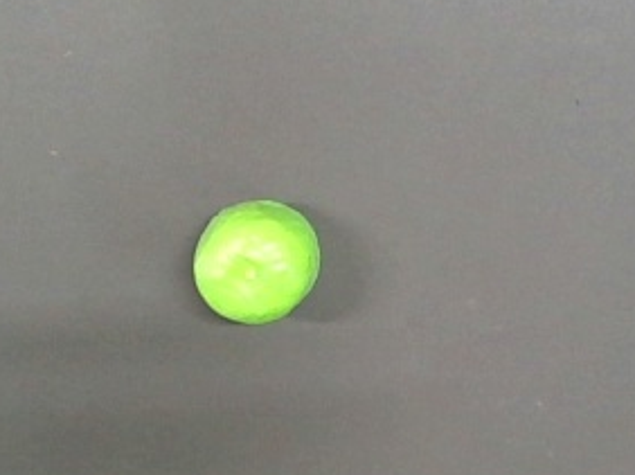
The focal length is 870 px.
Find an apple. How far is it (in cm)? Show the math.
Location: (257, 264)
Endpoints: (192, 263), (320, 263)
Size in the image = 320 - 192 = 128 px
Physical size ~ 7.7 cm
Distance from the camera = focal length * physical size / size in the image = 870 * 7.7 / 128 = 52.3 cm
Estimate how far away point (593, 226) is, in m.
0.572
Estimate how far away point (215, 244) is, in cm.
51.7
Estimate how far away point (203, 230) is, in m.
0.577
